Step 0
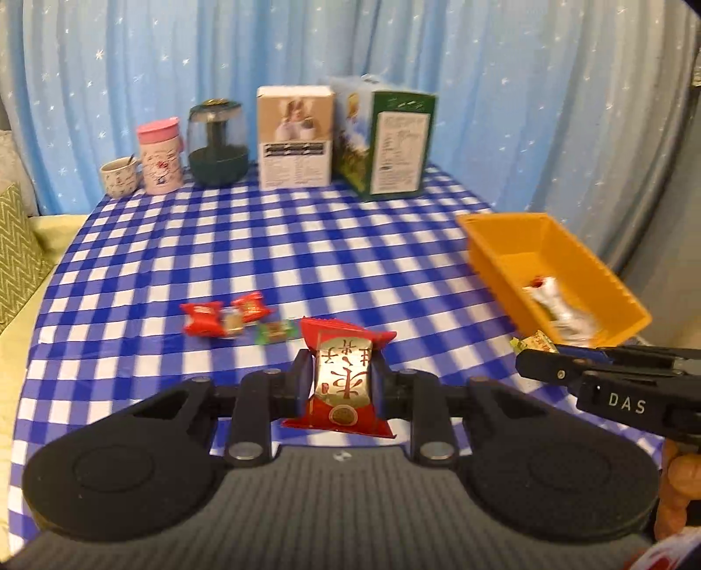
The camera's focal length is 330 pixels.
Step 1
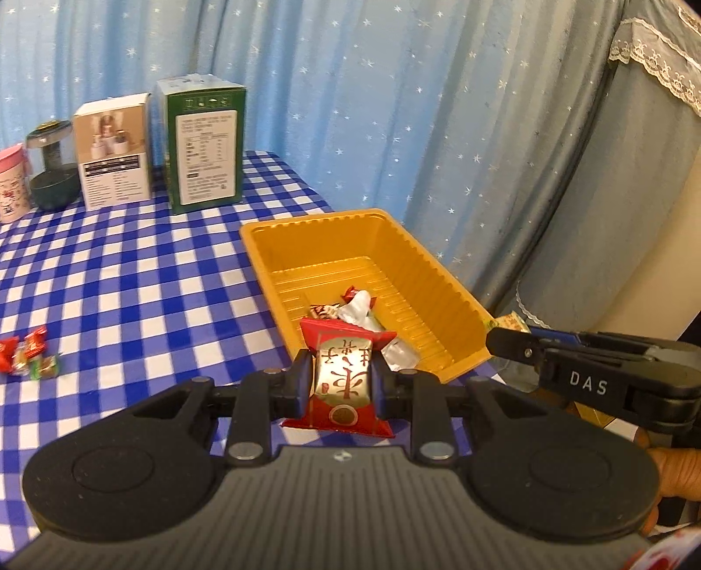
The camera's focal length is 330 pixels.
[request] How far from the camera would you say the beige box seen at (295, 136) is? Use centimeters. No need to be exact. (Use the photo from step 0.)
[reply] Roughly 54 cm
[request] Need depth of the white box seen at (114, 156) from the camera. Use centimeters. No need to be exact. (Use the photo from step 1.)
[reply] Roughly 43 cm
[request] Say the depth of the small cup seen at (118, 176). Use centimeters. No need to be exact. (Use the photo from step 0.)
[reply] Roughly 52 cm
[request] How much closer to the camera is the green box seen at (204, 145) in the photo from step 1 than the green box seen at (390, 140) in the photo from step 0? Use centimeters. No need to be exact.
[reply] 7 cm
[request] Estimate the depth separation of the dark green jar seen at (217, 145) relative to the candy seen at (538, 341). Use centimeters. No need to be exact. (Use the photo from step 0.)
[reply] Roughly 37 cm
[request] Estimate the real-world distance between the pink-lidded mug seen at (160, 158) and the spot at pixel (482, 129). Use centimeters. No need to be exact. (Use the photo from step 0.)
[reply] Roughly 82 cm
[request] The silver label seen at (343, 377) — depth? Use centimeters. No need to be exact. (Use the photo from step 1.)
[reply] Roughly 13 cm
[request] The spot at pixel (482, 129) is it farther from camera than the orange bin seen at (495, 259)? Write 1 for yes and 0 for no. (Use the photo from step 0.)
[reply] 1
